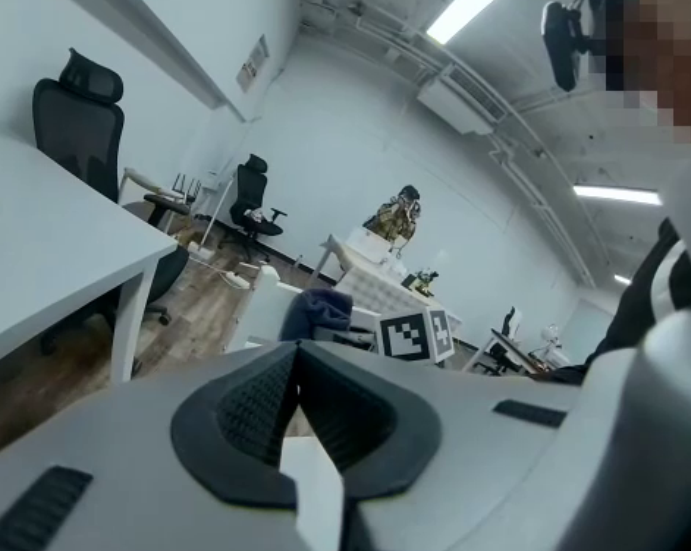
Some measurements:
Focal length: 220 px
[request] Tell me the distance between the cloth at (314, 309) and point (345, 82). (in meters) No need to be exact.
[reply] 3.13 meters
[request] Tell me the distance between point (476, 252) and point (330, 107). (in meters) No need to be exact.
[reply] 3.08 meters
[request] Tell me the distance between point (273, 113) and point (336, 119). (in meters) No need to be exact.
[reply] 0.81 meters
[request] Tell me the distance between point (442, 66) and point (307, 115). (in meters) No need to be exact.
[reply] 1.75 meters
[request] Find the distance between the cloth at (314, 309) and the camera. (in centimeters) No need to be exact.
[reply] 35 centimeters
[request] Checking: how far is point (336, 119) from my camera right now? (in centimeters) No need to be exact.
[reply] 239 centimeters
